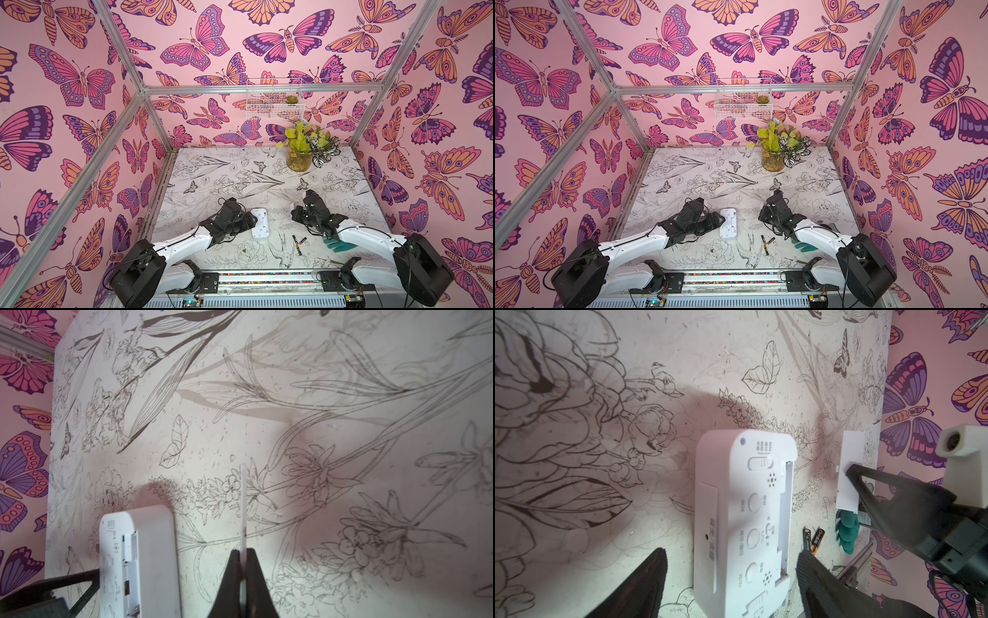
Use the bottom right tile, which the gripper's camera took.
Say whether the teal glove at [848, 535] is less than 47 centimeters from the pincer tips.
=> Yes
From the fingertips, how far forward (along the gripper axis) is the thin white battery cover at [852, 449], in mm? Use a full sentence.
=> The axial distance from the jaws to the thin white battery cover at [852, 449] is 137 millimeters.
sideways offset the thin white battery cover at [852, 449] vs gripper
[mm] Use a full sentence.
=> Centering the tool tip on the thin white battery cover at [852, 449] calls for a sideways translation of 150 millimeters right.
